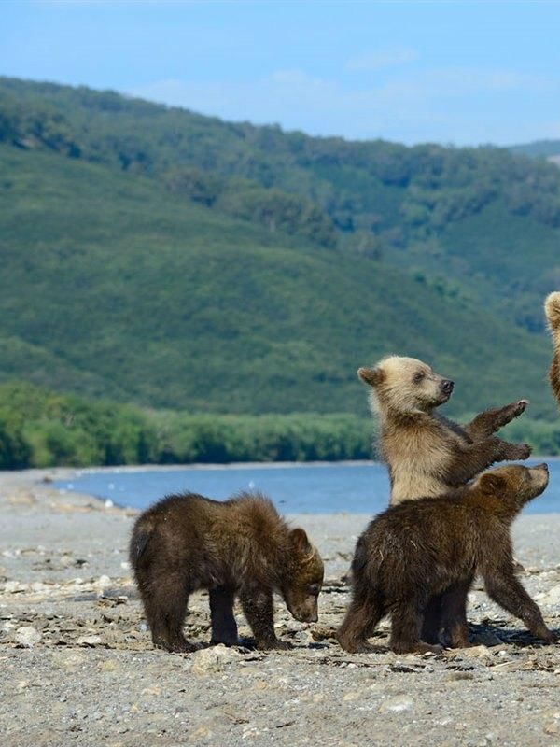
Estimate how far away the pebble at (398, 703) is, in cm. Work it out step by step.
Edge pixels: (379, 708), (413, 702)
Actual size ≈ 14.9 cm
Size in the image = √((413 − 379)² + (708 − 702)²) = 35 px
Focal length ≈ 3370 px
Depth = focal length × actual size / size in the image = 3370 × 14.9 / 35 = 1434.7 cm
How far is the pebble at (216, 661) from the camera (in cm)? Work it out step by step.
Edge pixels: (191, 665), (242, 655)
Actual size ≈ 25.5 cm
Size in the image = √((242 − 191)² + (665 − 655)²) = 52 px
Depth = focal length × actual size / size in the image = 3370 × 25.5 / 52 = 1652.6 cm
